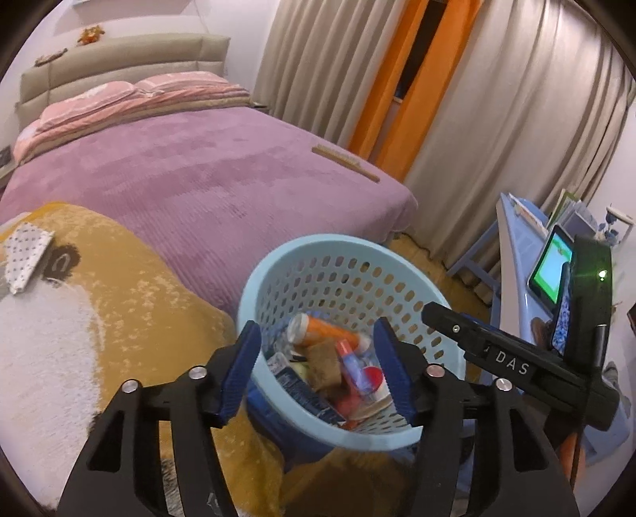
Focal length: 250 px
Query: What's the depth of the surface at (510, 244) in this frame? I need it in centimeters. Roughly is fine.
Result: The camera is 55 cm from the surface at (510, 244).
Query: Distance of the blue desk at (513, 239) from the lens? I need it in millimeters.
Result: I'd estimate 550 mm.
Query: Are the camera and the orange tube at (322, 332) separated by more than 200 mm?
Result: Yep.
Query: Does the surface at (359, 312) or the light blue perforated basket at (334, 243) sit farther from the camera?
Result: The surface at (359, 312), I'd say.
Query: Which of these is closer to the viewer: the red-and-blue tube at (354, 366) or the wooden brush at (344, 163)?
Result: The red-and-blue tube is closer.
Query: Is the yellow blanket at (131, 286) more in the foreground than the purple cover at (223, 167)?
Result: Yep.
